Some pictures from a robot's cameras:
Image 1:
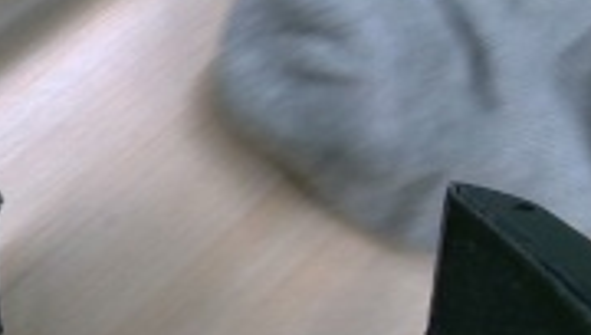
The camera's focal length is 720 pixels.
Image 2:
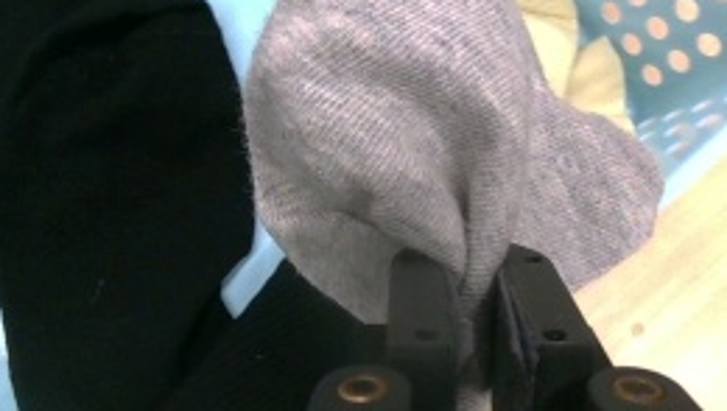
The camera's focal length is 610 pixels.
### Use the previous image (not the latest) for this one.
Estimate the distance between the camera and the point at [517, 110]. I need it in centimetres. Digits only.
13.1

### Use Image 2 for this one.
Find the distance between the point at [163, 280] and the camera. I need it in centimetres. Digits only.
20.9

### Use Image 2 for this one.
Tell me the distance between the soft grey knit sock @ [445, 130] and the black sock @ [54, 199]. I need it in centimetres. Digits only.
15.3

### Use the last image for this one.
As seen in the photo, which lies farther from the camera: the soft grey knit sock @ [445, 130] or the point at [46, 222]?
point at [46, 222]

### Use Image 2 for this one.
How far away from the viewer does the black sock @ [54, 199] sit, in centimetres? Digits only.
20.1

